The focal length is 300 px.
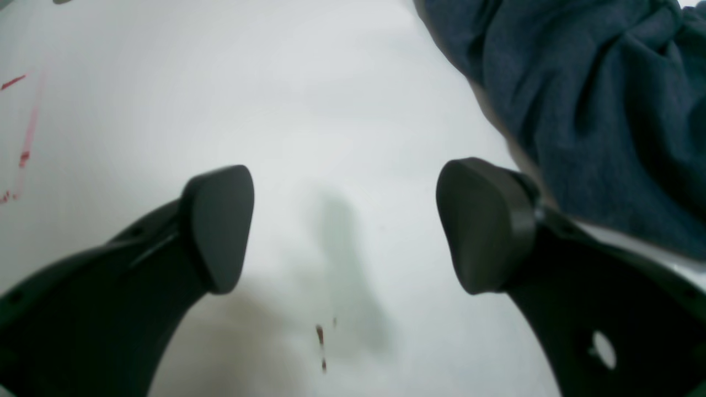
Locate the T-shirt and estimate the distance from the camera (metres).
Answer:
(595, 99), 0.187 metres

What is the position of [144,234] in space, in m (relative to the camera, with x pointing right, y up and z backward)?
(-0.049, -0.007, -0.068)

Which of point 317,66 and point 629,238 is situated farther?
point 317,66

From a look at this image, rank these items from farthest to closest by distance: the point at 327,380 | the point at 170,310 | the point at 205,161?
the point at 205,161, the point at 327,380, the point at 170,310

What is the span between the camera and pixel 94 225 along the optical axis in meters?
0.23

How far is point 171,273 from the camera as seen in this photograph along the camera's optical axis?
7.2cm

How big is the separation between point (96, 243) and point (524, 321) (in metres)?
0.30

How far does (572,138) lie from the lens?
18.8cm

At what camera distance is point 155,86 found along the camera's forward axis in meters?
0.29

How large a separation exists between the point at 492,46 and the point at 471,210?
18.8cm

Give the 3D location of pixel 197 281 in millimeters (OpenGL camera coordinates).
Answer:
(-44, -22, -81)

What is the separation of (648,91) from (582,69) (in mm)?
40

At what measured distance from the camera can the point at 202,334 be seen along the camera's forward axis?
7.63 inches

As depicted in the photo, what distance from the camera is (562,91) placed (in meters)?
0.20

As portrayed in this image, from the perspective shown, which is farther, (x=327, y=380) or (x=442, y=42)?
(x=442, y=42)

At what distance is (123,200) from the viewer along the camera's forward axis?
0.781 ft

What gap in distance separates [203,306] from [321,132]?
0.514 ft

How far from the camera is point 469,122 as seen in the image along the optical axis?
24.1 cm
